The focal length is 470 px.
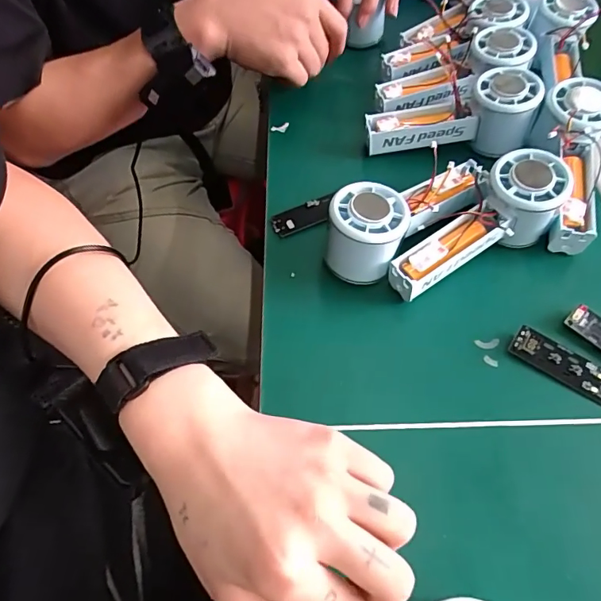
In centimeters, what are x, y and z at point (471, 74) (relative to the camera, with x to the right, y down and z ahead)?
(16.4, -21.8, 44.2)

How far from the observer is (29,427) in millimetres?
319

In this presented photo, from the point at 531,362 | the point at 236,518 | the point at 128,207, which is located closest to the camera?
the point at 236,518

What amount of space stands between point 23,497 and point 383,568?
23.5cm

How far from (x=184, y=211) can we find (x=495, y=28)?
0.410m

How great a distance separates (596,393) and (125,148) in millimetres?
611

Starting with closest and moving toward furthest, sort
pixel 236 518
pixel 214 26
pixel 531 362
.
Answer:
1. pixel 236 518
2. pixel 531 362
3. pixel 214 26

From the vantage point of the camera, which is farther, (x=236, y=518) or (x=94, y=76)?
(x=94, y=76)

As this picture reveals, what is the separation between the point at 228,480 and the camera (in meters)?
0.218

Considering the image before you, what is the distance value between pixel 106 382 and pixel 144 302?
0.060 meters

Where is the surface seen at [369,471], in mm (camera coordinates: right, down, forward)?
(35, 87, 241)

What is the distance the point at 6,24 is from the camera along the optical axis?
404mm

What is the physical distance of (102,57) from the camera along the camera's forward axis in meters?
0.420

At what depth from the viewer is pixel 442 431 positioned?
0.313 metres

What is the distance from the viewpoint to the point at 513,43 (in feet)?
1.396

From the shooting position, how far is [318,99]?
0.495 m

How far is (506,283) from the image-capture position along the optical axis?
14.53 inches

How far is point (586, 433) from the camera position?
310 mm

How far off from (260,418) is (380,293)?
0.520 feet

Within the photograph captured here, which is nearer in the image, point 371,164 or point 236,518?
point 236,518

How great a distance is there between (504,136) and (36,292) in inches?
15.60

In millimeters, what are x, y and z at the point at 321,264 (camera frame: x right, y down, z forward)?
(17, -29, 381)

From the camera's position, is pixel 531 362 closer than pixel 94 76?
Yes
